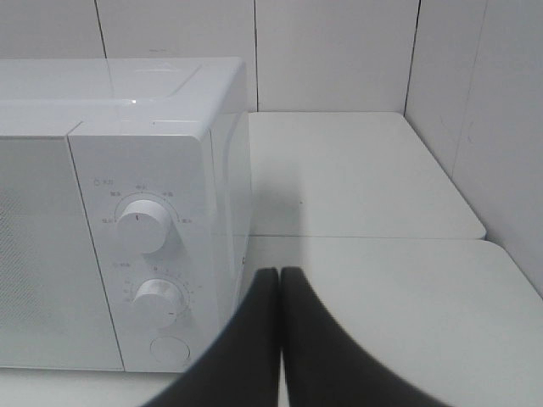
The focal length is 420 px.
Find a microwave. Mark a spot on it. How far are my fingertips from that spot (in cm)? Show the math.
Where the fingertips would meet: pixel (271, 298), depth ~ 12.0 cm
Microwave: pixel (125, 161), depth ~ 29.4 cm
Forward = object depth - fingertip depth = 29.4 - 12.0 = 17.4 cm
Right of the fingertips ~ -10.1 cm
Down from the fingertips ~ -5.0 cm
Straight-line distance = sqrt(forward**2 + right**2 + down**2) = sqrt(17.4**2 + (-10.1)**2 + (-5.0)**2) = 20.7 cm
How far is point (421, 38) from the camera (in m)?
0.865
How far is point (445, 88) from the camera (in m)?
0.745
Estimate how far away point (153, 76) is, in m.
0.427
